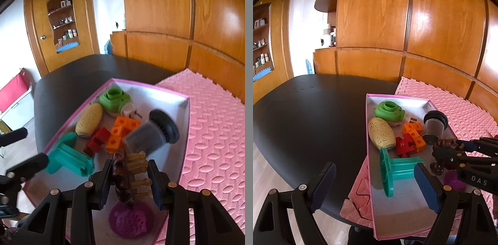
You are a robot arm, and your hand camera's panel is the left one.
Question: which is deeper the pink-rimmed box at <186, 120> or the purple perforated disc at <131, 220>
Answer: the pink-rimmed box

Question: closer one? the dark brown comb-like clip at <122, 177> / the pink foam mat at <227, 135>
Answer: the dark brown comb-like clip

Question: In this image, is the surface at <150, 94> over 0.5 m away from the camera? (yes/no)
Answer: no

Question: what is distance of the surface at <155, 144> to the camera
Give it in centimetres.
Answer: 13.3 cm

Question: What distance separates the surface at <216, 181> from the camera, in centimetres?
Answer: 12.1 cm

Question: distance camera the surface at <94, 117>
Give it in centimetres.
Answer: 19.2 cm

